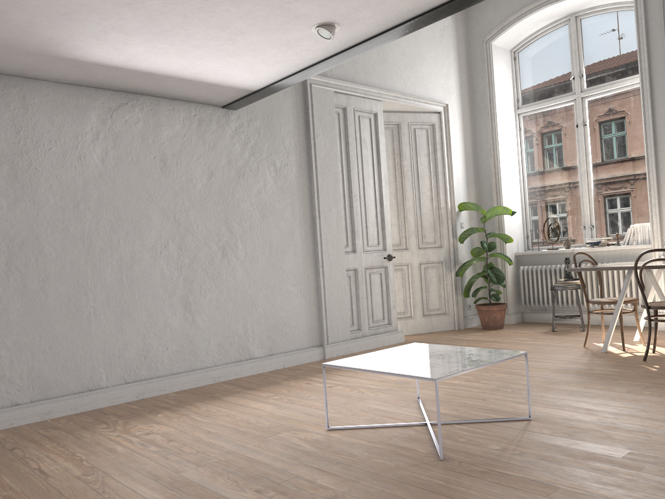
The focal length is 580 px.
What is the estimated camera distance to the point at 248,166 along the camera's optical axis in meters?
5.41

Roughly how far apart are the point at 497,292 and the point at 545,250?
0.84 metres

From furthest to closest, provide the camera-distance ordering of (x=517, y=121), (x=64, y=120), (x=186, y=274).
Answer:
(x=517, y=121) → (x=186, y=274) → (x=64, y=120)

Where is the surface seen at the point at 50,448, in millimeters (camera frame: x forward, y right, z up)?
(3404, -1668, -1147)

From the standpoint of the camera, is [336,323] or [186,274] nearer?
[186,274]

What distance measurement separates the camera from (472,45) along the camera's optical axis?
25.8 ft

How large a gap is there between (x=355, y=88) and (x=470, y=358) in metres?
4.03

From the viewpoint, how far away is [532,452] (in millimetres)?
2803

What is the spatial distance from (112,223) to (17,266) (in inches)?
29.5

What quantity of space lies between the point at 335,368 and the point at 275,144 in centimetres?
223

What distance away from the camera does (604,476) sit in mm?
2456

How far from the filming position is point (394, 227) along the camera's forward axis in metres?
7.21

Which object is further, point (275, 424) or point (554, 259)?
point (554, 259)

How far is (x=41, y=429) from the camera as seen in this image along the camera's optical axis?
3.87 metres

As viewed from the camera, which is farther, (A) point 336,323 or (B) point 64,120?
(A) point 336,323

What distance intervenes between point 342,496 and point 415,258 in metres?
5.04

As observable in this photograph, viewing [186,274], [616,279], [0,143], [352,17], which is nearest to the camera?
[352,17]

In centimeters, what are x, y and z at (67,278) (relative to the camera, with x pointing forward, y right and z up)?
(428, -197, -18)

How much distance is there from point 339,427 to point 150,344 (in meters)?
2.01

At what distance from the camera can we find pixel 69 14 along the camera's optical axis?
3.21 metres

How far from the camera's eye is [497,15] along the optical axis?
7573mm

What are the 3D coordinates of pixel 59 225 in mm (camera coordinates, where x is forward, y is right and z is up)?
(4263, -2022, 212)

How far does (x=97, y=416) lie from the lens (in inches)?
161
